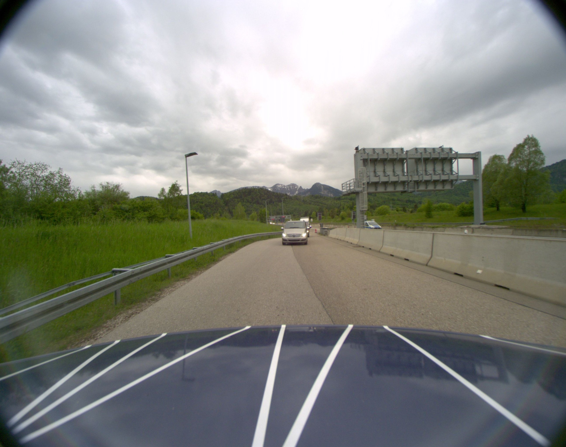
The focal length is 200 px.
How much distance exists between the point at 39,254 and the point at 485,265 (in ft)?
39.1

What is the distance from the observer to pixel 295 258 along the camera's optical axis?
31.6 feet

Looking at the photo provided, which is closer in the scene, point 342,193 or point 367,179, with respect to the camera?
point 367,179

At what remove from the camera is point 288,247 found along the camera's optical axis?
1385 centimetres

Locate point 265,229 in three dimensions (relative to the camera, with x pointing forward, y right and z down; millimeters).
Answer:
(31504, -3006, 601)

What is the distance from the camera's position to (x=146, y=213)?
60.3 feet

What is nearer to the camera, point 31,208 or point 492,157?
point 31,208

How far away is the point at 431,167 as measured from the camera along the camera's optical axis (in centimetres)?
2300

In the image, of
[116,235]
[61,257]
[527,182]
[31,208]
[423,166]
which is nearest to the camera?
[61,257]

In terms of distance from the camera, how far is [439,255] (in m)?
6.43

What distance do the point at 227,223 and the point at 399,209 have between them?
2600 inches

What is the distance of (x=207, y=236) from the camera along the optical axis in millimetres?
15861

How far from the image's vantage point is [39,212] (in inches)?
399

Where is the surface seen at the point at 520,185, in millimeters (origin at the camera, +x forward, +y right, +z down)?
(39648, 47244, -7994)

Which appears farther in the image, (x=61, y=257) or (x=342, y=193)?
(x=342, y=193)

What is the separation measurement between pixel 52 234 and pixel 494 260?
13.1 meters

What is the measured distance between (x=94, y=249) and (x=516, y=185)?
6023 cm

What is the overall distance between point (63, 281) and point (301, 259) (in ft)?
25.1

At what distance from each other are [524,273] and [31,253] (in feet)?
39.0

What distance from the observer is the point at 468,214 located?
4877cm

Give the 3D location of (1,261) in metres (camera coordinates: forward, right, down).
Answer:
(4.58, -6.51, 0.83)

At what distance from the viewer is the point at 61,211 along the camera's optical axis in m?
11.1

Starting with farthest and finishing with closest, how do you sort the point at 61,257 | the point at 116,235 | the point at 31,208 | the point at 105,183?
the point at 105,183 → the point at 31,208 → the point at 116,235 → the point at 61,257
